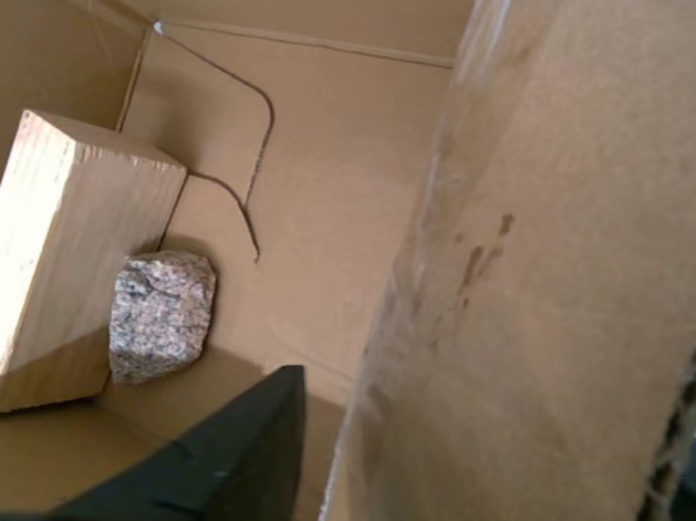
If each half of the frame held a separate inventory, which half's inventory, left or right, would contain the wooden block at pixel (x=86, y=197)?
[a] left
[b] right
a
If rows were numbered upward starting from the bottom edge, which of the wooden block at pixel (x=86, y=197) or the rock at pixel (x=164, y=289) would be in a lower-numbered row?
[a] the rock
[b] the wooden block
a
